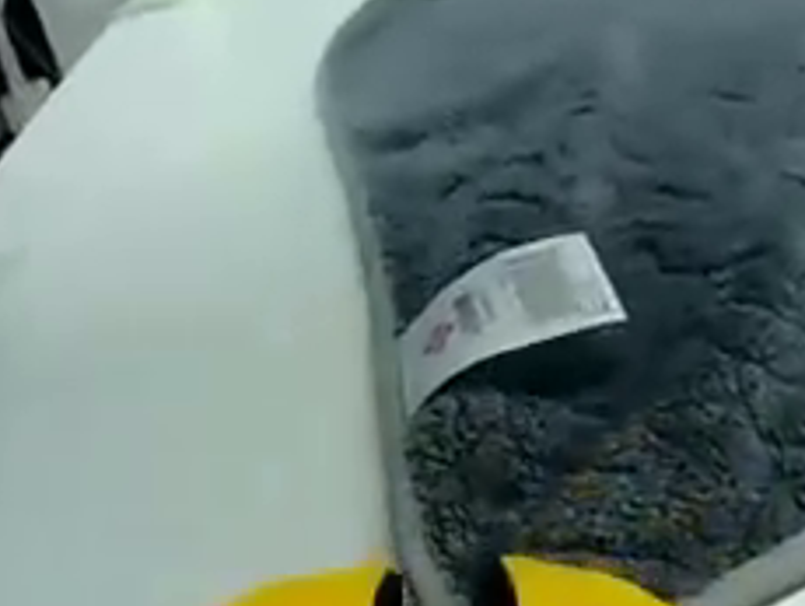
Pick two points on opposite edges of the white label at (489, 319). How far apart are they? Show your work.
Real size ≈ 5.5 cm
Opposite edges: (397, 361), (605, 268)
Apparent size = √((605 − 397)² + (361 − 268)²) = 228 px
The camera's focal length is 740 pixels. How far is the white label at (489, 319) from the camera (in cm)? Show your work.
Depth = focal length × real size / apparent size = 740 × 5.5 / 228 = 17.9 cm
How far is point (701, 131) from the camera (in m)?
0.216
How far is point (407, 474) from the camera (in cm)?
14.2
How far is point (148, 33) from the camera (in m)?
0.491
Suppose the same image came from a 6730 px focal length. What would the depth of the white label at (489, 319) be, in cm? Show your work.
Depth = focal length × real size / apparent size = 6730 × 5.5 / 228 = 162.3 cm
